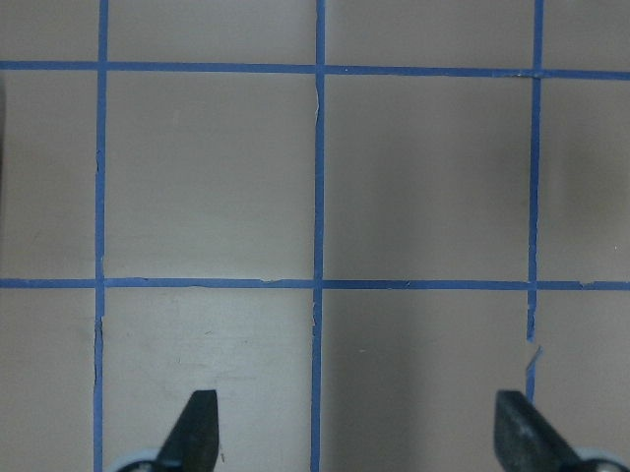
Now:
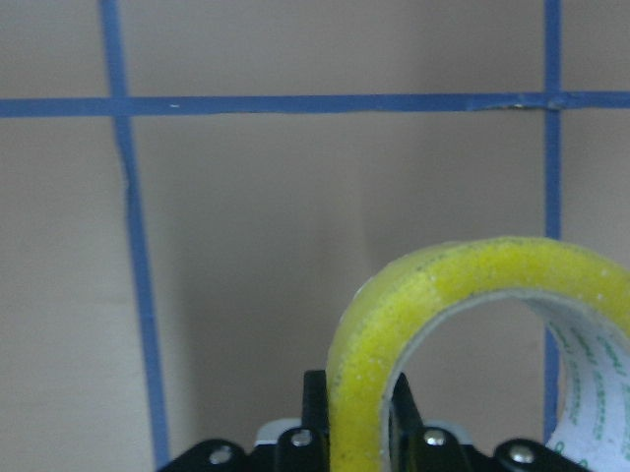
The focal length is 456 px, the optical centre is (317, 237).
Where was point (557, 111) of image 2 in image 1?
[539, 79]
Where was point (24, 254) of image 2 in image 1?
[262, 141]
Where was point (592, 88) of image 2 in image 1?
[558, 67]
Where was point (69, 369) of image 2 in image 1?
[279, 203]
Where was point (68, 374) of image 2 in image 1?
[278, 206]
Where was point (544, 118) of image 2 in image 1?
[532, 82]
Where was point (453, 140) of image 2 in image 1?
[484, 91]
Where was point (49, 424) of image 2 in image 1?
[266, 233]
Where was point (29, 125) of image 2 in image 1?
[271, 77]
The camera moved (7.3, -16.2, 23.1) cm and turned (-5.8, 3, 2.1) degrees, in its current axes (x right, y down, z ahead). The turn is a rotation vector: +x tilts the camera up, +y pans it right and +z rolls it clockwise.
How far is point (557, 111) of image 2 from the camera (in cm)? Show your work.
Same point in image 1: (539, 79)
Lens distortion: small
With the camera's turn undone = (539, 79) rotated by (5.8, -3, -2.1) degrees = (512, 22)
Disparity in y = 22 − 111 = -89 px
Pixels from centre = 22 − 237 = -215 px
Depth = (focal length × move down − pixels from centre × move ahead) ÷ disparity = (456 × (-16.2) − (-215) × 23.1) ÷ (-89) = (-7387.2 − (-4966.5)) ÷ (-89) = -2420.7 ÷ (-89) = 27.2 cm
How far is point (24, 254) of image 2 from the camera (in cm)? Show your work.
Same point in image 1: (262, 141)
Lens distortion: small
With the camera's turn undone = (262, 141) rotated by (5.8, -3, -2.1) degrees = (231, 93)
Disparity in x = 231 − 24 = 207 px
Pixels from centre = 231 − 317 = -86 px
Depth = (focal length × move right − pixels from centre × move ahead) ÷ disparity = (456 × 7.3 − (-86) × 23.1) ÷ 207 = (3328.8 − (-1986.6)) ÷ 207 = 5315.4 ÷ 207 = 25.7 cm
